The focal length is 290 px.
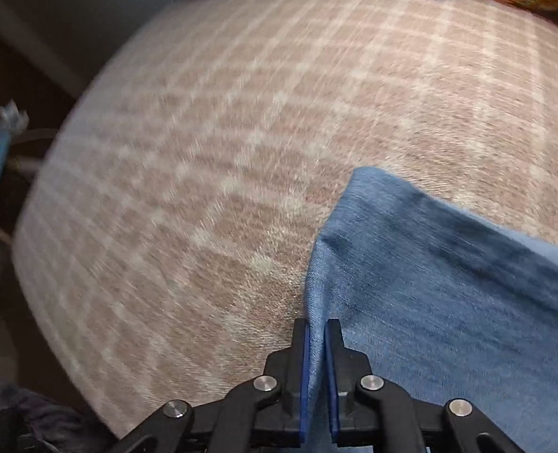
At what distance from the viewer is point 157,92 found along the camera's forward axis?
0.275 metres

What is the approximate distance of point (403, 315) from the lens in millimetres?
129

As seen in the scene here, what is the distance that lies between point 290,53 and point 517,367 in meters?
0.281

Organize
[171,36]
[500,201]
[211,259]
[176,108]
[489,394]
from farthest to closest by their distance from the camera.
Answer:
[171,36] > [176,108] > [211,259] > [500,201] > [489,394]

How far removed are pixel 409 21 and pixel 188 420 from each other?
0.313 m

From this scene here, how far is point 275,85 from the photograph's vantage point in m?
0.212

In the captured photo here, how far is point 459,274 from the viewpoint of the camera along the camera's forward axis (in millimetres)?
126

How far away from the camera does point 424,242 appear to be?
13.5 cm

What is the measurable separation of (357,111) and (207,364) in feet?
0.622

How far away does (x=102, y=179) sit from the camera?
0.849 feet

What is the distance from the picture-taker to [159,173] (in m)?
0.223

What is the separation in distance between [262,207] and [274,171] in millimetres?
26

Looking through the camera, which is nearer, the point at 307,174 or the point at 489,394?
the point at 489,394

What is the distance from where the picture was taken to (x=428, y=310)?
126 millimetres

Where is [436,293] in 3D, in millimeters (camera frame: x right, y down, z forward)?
(79, 33, 128)

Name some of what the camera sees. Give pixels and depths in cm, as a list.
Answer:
- checked bedspread (261, 123): 20.2 cm
- blue pants (473, 315): 11.7 cm

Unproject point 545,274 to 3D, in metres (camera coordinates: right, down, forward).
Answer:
(0.135, 0.022, 0.099)

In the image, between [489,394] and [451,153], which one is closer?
[489,394]
